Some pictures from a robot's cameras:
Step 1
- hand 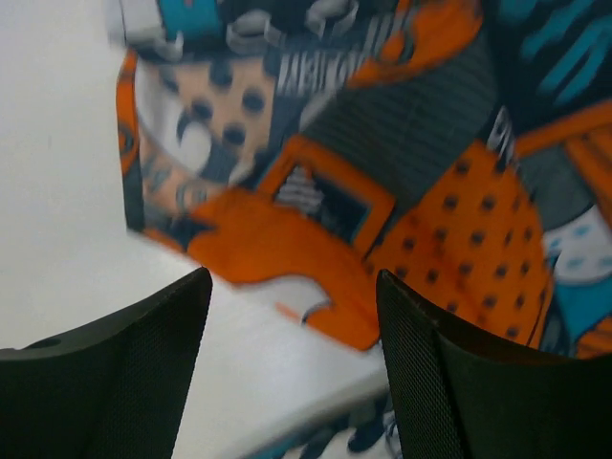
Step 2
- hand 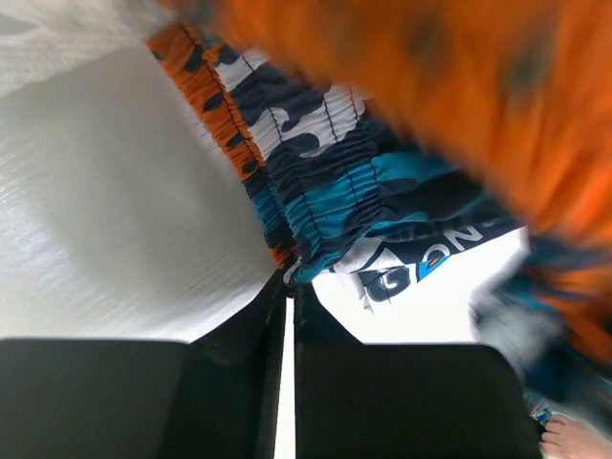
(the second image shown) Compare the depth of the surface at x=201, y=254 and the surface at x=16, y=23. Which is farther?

the surface at x=201, y=254

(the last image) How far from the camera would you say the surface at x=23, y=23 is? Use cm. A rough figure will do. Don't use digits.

seven centimetres

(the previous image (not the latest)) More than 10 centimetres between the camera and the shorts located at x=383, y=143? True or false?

true

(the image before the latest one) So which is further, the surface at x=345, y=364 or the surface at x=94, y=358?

the surface at x=345, y=364

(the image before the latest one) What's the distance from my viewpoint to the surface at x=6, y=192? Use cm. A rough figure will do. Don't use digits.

twenty-two centimetres

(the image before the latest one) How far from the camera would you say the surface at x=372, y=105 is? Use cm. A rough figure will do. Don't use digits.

twenty centimetres

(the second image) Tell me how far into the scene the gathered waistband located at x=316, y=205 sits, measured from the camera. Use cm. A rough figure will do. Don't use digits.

nine centimetres

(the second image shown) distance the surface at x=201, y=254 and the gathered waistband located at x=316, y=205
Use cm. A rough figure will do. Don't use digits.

five centimetres

